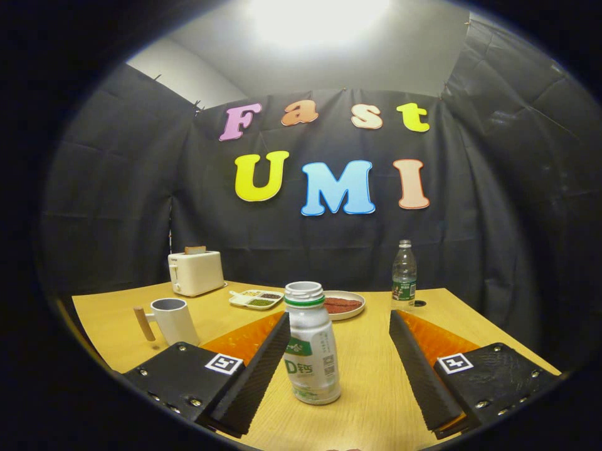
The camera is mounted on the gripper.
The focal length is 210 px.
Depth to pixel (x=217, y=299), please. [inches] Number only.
24.6
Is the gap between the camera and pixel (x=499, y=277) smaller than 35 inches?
Yes.
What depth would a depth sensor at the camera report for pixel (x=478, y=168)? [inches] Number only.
23.9
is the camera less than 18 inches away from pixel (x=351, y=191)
No.
